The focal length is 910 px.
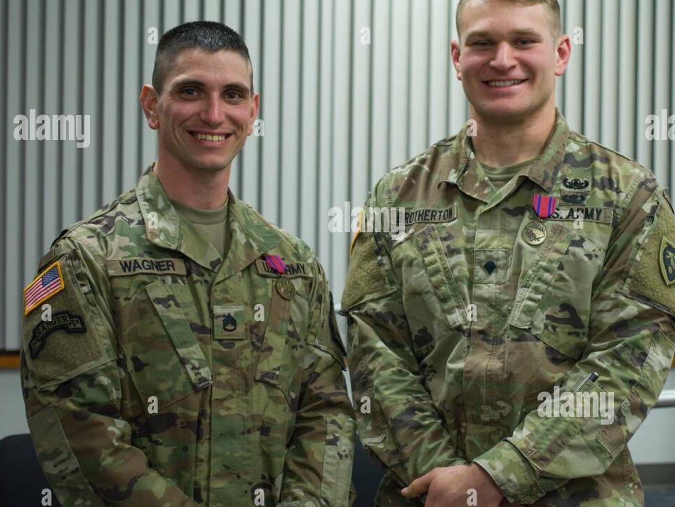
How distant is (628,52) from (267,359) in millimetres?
3051

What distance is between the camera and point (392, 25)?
4272mm

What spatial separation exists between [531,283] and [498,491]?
17.2 inches

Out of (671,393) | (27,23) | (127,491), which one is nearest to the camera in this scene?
(127,491)

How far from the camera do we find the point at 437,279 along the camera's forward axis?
78.0 inches

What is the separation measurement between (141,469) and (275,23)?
2.83 m

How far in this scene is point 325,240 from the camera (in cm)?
434

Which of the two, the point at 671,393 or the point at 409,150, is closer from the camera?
the point at 671,393

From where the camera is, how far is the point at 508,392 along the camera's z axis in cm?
193

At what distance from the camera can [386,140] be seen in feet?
14.2

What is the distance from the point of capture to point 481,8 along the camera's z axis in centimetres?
193

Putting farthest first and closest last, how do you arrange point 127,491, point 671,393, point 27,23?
point 27,23, point 671,393, point 127,491

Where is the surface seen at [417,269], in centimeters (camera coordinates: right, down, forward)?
(18, 3, 200)

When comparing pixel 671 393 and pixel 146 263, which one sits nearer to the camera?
pixel 146 263

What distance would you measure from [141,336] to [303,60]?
2617 mm

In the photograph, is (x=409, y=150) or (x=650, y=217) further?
(x=409, y=150)

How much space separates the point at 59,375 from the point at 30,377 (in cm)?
8

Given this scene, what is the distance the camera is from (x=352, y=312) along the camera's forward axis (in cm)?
206

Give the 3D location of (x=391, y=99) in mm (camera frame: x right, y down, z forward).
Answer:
(253, -728, 4315)

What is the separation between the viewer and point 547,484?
185cm

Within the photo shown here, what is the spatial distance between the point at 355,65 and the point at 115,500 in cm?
286

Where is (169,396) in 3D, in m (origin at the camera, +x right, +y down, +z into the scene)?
(-0.34, 0.29, 1.87)

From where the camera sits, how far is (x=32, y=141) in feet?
13.6
